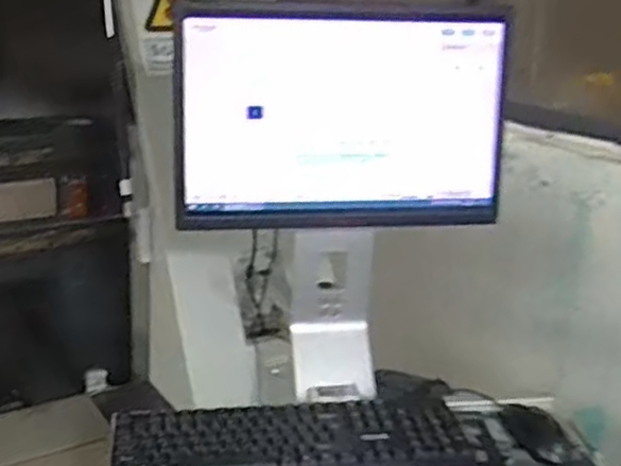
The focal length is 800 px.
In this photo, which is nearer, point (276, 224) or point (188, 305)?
point (276, 224)

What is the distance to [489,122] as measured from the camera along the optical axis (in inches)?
42.58

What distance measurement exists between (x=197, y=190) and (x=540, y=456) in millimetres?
547

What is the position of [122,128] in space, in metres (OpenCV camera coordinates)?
(-0.300, -0.166, 1.264)

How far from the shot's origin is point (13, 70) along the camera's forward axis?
201.5 cm

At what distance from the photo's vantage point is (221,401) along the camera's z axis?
1253mm

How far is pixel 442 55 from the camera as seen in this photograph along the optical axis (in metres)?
1.07

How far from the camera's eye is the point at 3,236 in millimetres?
1521

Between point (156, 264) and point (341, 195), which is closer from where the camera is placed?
point (341, 195)

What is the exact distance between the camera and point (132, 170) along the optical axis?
1.29 m

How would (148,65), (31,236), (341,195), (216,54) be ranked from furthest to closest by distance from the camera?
(31,236), (148,65), (341,195), (216,54)

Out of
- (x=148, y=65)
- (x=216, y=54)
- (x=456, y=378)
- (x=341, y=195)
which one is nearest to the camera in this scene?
(x=216, y=54)

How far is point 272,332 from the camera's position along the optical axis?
4.387ft

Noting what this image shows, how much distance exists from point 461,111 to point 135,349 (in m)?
0.91

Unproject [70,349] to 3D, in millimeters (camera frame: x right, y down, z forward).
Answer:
(-478, 233, 1590)

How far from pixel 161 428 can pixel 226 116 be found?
15.66 inches

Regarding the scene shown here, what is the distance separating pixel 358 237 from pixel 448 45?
287 mm

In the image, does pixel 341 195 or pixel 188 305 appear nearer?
pixel 341 195

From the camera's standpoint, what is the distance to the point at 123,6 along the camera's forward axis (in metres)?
1.29

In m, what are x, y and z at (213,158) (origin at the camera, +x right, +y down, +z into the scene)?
(-0.124, -0.095, 1.021)

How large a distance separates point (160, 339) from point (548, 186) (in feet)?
3.22

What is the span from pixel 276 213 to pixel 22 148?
643mm

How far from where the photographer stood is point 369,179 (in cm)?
108.9
